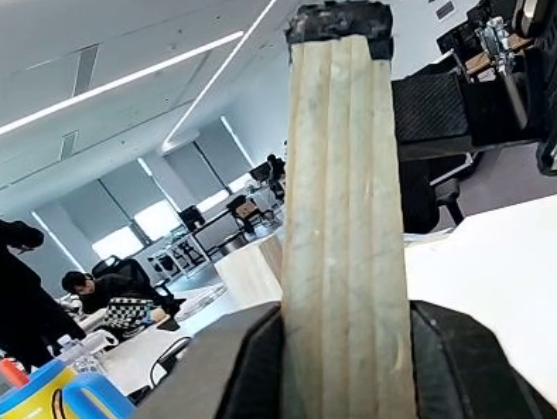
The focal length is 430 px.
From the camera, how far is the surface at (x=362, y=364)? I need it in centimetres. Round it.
8

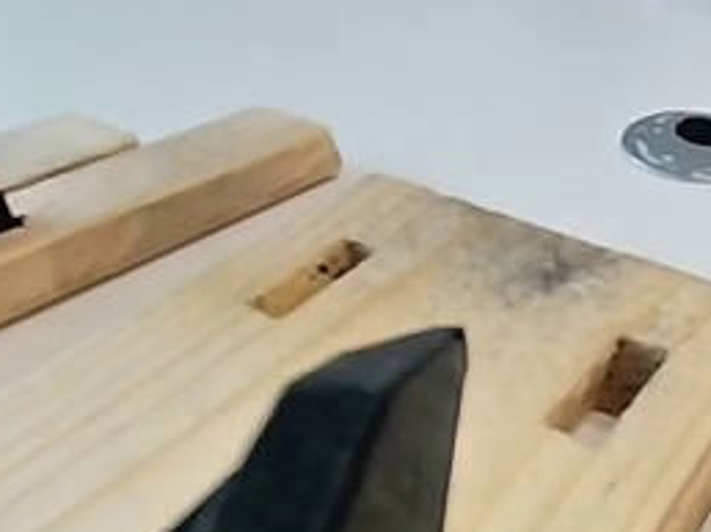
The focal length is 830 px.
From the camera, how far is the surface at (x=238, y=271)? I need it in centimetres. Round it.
23

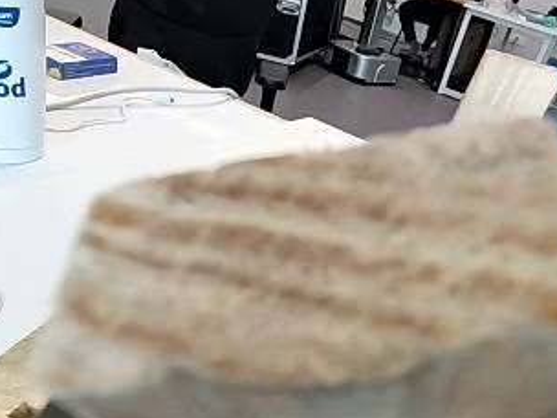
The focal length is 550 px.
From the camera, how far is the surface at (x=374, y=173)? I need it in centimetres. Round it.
6

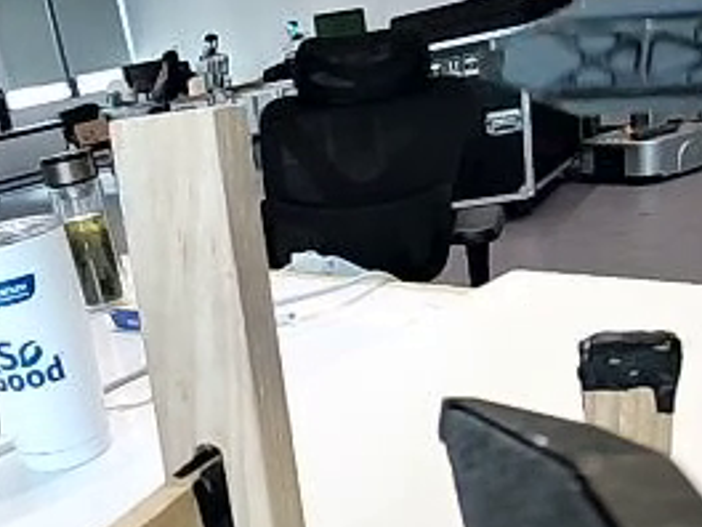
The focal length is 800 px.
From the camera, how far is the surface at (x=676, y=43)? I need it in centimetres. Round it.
23

